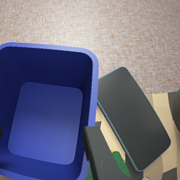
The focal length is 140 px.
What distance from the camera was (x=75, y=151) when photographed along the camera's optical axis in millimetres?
175

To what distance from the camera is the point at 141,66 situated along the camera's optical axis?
9.41 inches

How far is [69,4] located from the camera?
0.273 meters

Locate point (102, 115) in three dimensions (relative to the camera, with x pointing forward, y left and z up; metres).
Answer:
(0.200, -0.018, -0.035)

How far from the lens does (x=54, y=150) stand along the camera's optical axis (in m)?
0.171

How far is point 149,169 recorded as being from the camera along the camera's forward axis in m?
0.182

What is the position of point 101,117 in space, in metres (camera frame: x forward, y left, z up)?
(0.199, -0.016, -0.037)

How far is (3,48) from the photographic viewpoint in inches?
4.55

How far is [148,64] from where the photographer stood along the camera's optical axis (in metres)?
0.243

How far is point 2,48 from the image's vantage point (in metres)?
0.114

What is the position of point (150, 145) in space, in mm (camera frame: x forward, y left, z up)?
(186, -89, -77)

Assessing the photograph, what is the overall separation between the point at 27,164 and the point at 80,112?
9.8 centimetres

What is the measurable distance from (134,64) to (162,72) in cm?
5.8

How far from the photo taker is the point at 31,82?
19.7cm
